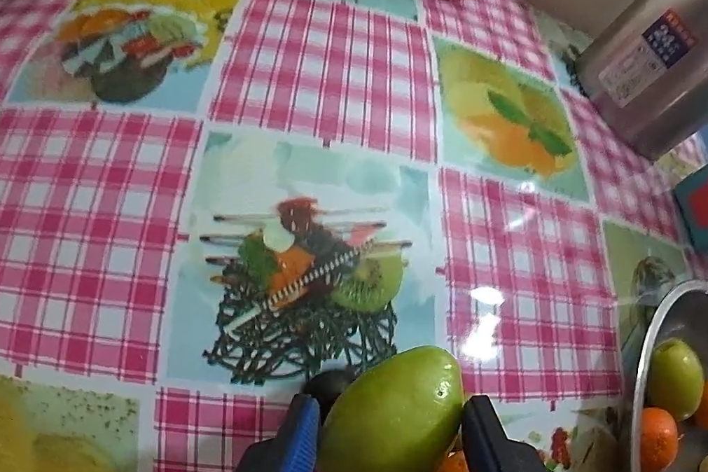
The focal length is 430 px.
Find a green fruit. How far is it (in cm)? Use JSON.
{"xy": [387, 433], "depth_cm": 11.6}
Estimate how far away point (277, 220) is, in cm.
18.5
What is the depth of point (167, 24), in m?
0.192
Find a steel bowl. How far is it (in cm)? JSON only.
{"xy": [695, 312], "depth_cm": 26.1}
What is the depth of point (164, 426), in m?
0.143
